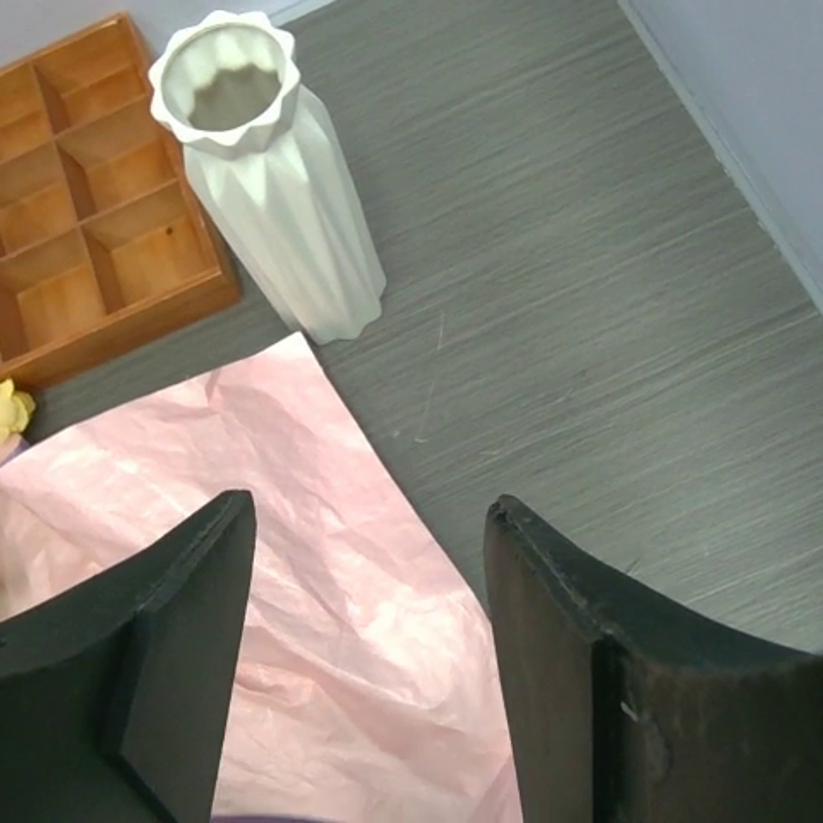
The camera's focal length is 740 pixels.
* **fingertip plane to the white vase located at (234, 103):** 274 millimetres
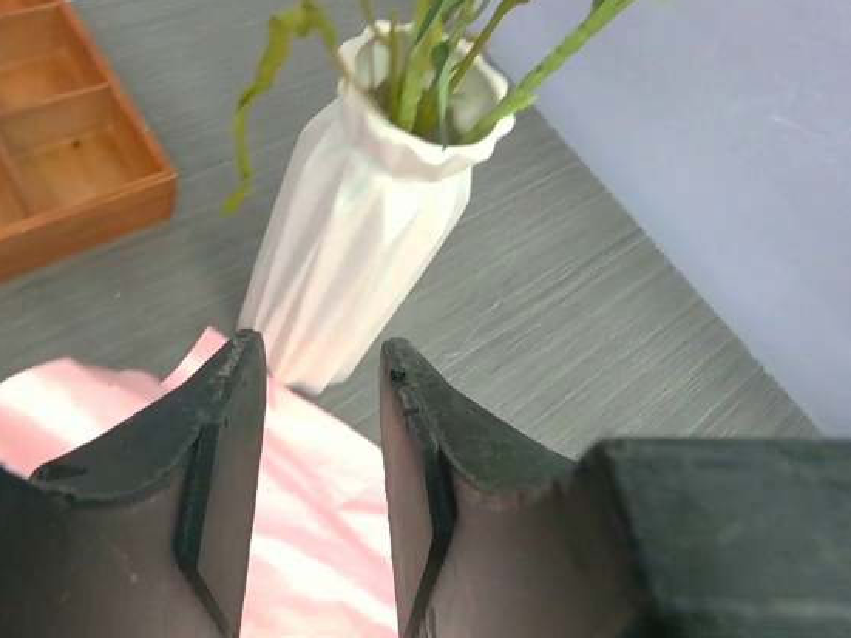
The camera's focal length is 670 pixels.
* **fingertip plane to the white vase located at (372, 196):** 105 millimetres
